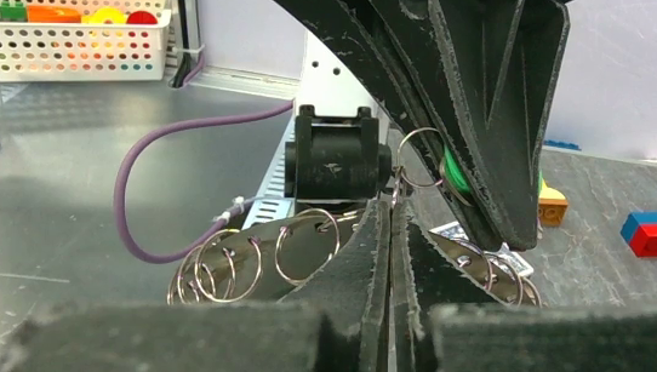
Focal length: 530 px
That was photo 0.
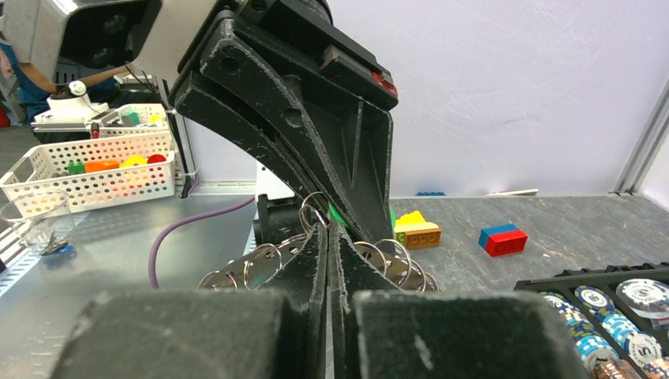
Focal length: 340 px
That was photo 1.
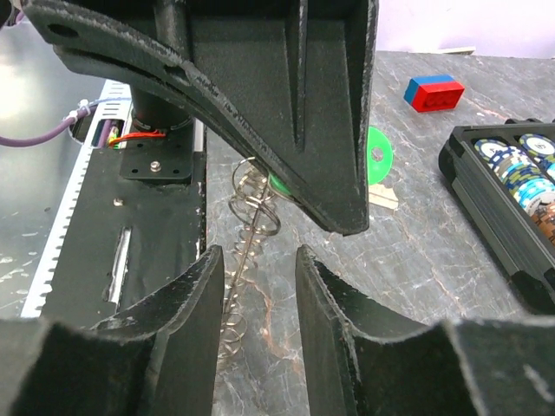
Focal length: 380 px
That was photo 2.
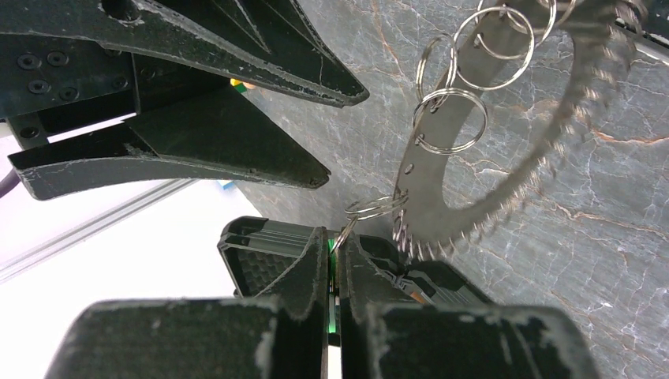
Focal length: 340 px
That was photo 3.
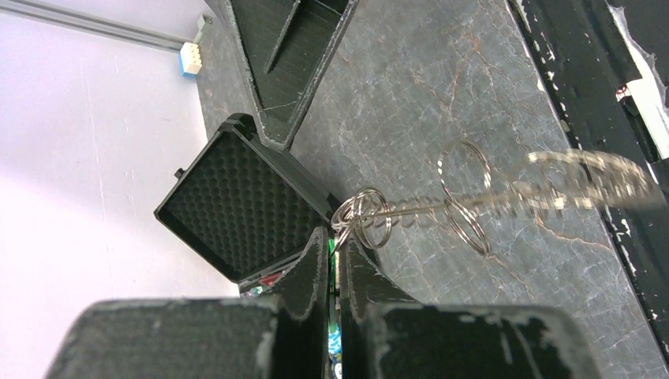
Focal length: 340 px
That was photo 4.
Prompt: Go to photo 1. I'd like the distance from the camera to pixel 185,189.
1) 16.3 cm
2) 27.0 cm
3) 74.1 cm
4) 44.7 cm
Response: 3) 74.1 cm

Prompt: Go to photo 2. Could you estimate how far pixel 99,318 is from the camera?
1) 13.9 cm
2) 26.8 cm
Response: 2) 26.8 cm

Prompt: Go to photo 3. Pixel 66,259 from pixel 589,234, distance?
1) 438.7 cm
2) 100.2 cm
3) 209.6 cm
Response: 2) 100.2 cm

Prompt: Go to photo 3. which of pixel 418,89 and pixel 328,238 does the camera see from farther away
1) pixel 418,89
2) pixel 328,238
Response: 1) pixel 418,89

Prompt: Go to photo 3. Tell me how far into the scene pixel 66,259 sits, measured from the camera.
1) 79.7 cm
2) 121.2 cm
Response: 1) 79.7 cm

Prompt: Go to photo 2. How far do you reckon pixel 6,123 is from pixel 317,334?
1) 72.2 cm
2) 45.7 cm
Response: 2) 45.7 cm

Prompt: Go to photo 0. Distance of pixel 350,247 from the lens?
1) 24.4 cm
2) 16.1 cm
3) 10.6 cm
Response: 3) 10.6 cm

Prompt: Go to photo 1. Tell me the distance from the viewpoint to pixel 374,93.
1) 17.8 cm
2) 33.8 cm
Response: 1) 17.8 cm

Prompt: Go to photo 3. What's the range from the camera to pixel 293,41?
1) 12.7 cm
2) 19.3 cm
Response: 1) 12.7 cm

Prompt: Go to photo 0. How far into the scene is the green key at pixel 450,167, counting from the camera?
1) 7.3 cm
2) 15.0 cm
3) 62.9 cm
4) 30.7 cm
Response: 2) 15.0 cm

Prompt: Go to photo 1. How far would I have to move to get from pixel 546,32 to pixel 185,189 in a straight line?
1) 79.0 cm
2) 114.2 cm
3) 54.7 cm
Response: 1) 79.0 cm

